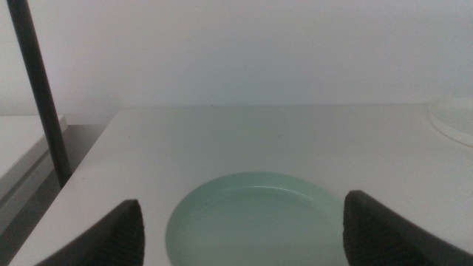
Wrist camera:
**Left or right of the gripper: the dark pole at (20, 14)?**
Left.

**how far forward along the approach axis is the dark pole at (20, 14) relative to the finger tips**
27.9 cm.

